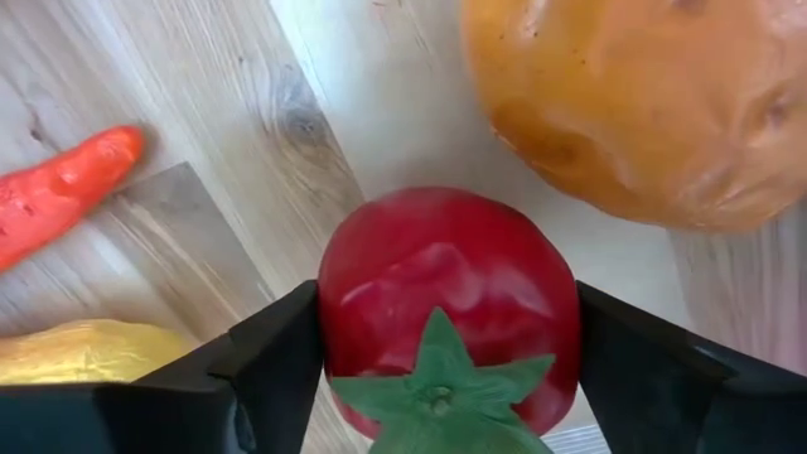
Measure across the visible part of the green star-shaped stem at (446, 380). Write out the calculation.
Real span ≈ 4.0 cm
Endpoints: (332, 380), (540, 380)
Apparent span = 540 - 332 = 208 px
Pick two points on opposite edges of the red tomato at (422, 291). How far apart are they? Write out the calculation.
Real span ≈ 5.9 cm
Endpoints: (321, 264), (578, 333)
Apparent span = sqrt((578 - 321)^2 + (333 - 264)^2) = 266 px
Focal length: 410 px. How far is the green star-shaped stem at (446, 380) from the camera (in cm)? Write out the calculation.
Distance from the camera = focal length * real span / apparent span = 410 * 4.0 / 208 = 7.9 cm
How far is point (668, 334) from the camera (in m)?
0.073
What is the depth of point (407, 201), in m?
0.094
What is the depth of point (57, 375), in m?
0.115
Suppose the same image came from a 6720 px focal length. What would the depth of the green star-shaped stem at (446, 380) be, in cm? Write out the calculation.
Distance from the camera = focal length * real span / apparent span = 6720 * 4.0 / 208 = 129.2 cm
